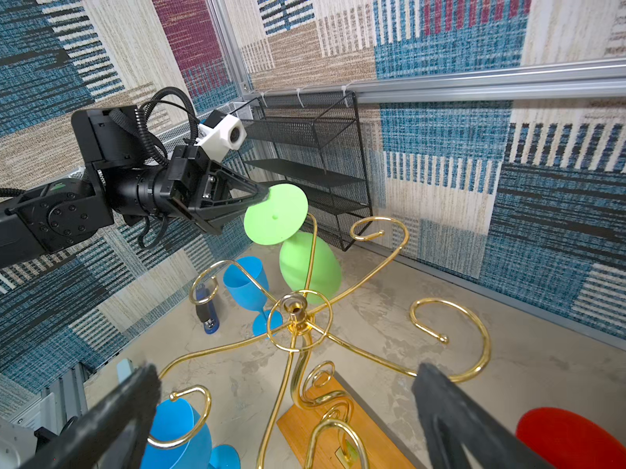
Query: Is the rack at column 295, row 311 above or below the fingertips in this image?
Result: Above
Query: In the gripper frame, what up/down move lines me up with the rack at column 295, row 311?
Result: 2.5 inches down
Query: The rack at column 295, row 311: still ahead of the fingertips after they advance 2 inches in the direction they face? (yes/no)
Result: Yes
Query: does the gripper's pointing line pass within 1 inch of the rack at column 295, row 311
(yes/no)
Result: No
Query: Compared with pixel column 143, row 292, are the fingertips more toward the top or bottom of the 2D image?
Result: Bottom
